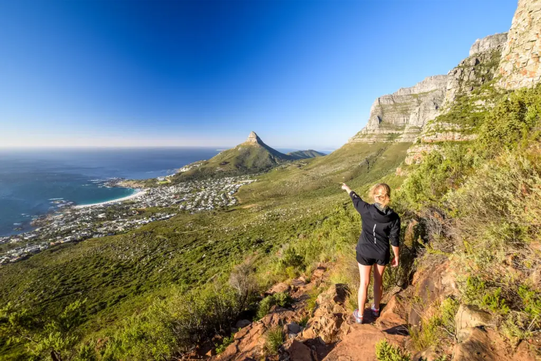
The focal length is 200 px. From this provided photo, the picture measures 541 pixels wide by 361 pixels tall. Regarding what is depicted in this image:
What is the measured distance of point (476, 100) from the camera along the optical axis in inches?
1523

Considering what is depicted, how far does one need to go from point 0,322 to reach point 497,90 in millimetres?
59730

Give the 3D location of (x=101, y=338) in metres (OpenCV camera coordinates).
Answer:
(-10.79, 10.03, 12.59)

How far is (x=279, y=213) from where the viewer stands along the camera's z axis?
54.2m

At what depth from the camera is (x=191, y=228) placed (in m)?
58.8

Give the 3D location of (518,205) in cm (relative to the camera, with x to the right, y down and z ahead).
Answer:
(382, 38, 304)

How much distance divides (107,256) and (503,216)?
58.0m

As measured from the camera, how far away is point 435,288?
133 inches

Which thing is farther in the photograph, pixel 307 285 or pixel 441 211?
pixel 307 285

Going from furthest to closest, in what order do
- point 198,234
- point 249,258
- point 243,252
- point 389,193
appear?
point 198,234, point 243,252, point 249,258, point 389,193

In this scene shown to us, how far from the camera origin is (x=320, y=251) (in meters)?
10.8

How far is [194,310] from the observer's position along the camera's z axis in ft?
19.6

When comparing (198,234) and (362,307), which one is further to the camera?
(198,234)

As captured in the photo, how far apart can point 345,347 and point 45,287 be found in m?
49.8

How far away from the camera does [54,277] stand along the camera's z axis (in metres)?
35.3

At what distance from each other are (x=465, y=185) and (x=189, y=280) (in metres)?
26.5

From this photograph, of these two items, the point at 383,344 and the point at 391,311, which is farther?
the point at 391,311

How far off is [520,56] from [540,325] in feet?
169

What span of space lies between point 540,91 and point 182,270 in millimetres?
36947

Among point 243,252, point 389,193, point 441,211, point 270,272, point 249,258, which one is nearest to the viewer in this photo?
point 389,193

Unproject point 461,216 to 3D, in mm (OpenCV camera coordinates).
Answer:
(3856, 736, 3986)

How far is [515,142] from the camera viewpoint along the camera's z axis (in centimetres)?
707

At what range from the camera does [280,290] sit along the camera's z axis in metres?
7.64
